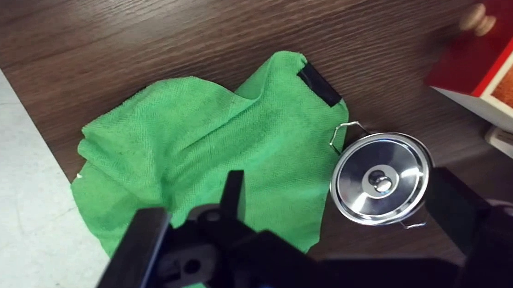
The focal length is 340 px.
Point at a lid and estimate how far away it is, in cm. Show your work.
Location: (353, 180)
Endpoints: (368, 225), (392, 132)
Size in pixels = √((392 - 368)² + (225 - 132)²) = 96 px
Actual size ≈ 10.1 cm
Distance = focal length · actual size / size in pixels = 340 · 10.1 / 96 = 35.8 cm
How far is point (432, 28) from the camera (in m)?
0.319
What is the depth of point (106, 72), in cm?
31.3
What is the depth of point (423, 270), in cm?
8.8
